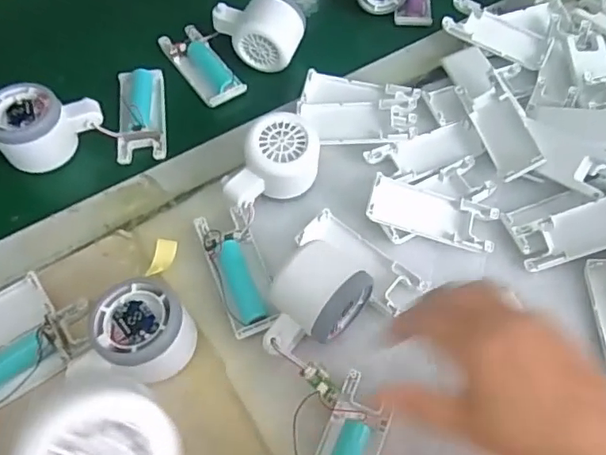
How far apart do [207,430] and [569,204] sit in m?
0.326

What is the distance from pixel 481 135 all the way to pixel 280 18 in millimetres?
218

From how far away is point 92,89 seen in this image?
70.0 cm

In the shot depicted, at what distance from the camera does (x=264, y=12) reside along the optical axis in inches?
20.95

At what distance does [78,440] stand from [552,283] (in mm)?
351

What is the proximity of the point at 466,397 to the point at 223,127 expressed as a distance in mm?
353

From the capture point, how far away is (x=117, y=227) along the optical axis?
0.470m

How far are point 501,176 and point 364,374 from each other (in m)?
0.206

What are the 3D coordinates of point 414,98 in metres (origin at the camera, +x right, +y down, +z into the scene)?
(0.103, -0.118, 0.504)

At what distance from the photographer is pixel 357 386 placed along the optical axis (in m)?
0.389

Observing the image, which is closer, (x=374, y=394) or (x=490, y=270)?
(x=374, y=394)

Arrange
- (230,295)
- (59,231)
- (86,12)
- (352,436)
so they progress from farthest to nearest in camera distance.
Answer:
(86,12), (59,231), (230,295), (352,436)

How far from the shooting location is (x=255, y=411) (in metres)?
0.394

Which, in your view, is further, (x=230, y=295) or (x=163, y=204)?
(x=163, y=204)

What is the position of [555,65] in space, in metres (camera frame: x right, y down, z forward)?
(0.242, -0.155, 0.516)

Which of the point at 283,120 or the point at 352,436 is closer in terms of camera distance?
the point at 352,436

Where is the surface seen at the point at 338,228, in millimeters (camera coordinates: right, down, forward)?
(29, 1, 450)

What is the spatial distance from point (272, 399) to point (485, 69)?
0.334m

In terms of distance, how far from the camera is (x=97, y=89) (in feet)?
2.301

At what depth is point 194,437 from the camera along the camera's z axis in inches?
15.07

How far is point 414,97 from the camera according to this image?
19.93 inches

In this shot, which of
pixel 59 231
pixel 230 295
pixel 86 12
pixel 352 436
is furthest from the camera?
pixel 86 12

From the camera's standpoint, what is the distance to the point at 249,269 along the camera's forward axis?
437mm
